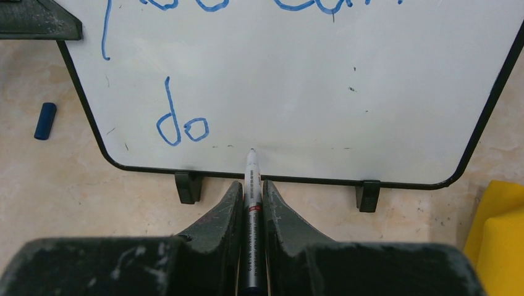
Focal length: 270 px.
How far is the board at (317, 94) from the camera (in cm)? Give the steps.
Actual size ~ 30.7 cm
Edge pixels: (79, 94), (499, 94)
Size in pixels = 499 - 79 = 420 px
Depth = focal length * actual size / size in pixels = 270 * 30.7 / 420 = 19.7 cm
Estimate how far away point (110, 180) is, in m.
0.264
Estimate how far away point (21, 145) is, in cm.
28.7
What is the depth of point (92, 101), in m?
0.215
